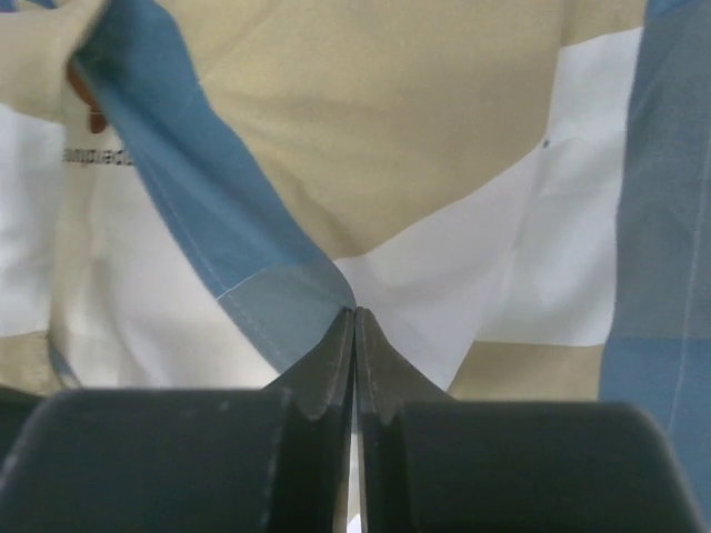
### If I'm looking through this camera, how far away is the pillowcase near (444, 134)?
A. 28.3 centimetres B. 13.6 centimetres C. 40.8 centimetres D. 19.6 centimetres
D.

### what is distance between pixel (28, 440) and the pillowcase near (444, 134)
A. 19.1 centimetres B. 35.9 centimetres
A.

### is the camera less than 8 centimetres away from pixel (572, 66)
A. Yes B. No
B.

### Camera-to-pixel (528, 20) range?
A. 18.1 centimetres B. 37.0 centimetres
A.

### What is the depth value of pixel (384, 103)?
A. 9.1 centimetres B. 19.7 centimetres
B.

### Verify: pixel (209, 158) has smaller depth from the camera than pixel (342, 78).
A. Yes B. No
B.

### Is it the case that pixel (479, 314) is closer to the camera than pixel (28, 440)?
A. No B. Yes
A.

